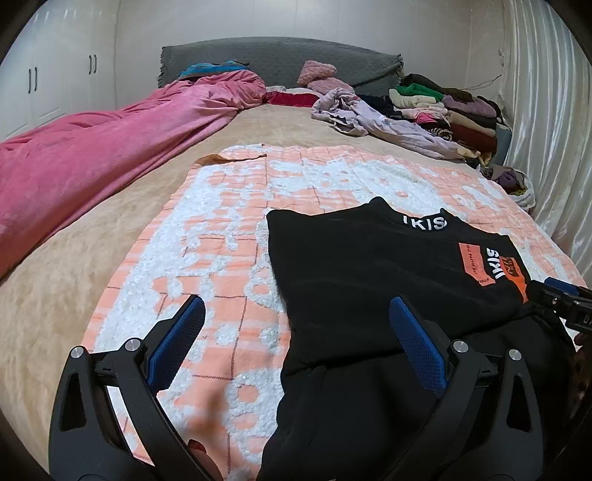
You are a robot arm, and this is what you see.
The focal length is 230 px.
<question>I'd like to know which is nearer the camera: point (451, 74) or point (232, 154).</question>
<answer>Point (232, 154).</answer>
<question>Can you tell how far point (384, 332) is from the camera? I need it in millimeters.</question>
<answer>154 mm.</answer>
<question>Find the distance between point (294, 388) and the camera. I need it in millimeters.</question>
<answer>126 mm.</answer>
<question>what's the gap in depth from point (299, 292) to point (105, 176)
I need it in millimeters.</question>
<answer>149 mm.</answer>
